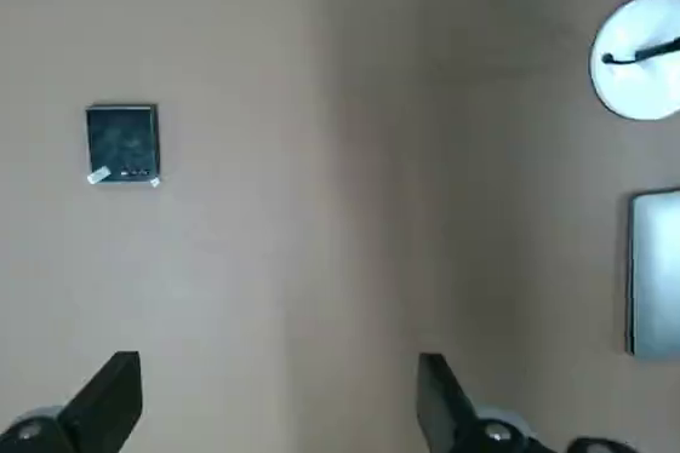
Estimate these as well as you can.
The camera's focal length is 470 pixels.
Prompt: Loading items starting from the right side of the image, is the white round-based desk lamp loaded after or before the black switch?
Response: before

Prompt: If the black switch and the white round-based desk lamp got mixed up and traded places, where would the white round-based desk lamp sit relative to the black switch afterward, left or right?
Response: left

